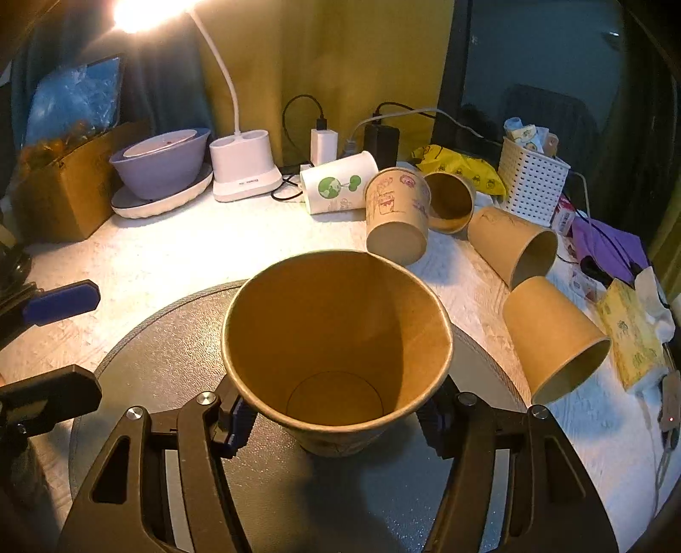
Prompt: Work out whether point <500, 144> or the white cloth at <170, 255> is the more distant one.
A) point <500, 144>
B) the white cloth at <170, 255>
Response: A) point <500, 144>

Prompt: Work out whether the white cup at <339, 187> or the grey disc at <170, 353> is the more distant one.
A) the white cup
B) the grey disc
Response: A) the white cup

Prompt: Work out whether the printed cup at <398, 213> or the purple bowl at <164, 162> is the more distant one.
A) the purple bowl
B) the printed cup
Response: A) the purple bowl

Prompt: Work out whether the white basket at <532, 179> or point <445, 101> is the more distant one.
A) the white basket at <532, 179>
B) point <445, 101>
Response: B) point <445, 101>

Prompt: Work out whether point <420, 475> or point <182, 175> is the more distant one.
A) point <182, 175>
B) point <420, 475>
Response: A) point <182, 175>

Prompt: Work out whether the lamp at <245, 166> or point <257, 242> is the more distant one.
A) point <257, 242>
B) the lamp at <245, 166>
Response: B) the lamp at <245, 166>

Prompt: I'd like the distance from the camera to point <417, 91>.
A) 151 millimetres
B) 311 millimetres
Response: B) 311 millimetres

